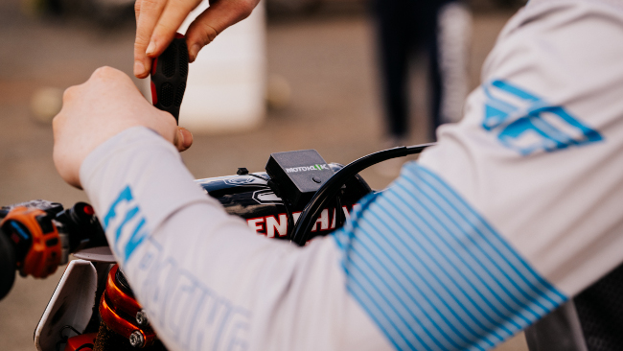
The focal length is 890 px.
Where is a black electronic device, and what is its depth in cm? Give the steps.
Location: (298, 175)
Edges: (268, 175), (333, 175)
Size in pixels = 333 - 268 = 65 px
Physical size: about 6.7 cm
Distance from the camera = focal length * physical size / size in pixels = 890 * 6.7 / 65 = 91.7 cm
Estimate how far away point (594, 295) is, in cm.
72.0
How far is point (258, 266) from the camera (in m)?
0.673
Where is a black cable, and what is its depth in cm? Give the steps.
Location: (338, 183)
Edges: (291, 236), (433, 143)
Size in pixels = sqrt((433 - 291)^2 + (236 - 143)^2) = 170 px
Physical size: about 16.8 cm
Distance from the camera = focal length * physical size / size in pixels = 890 * 16.8 / 170 = 88.0 cm
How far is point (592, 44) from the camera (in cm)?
64.4
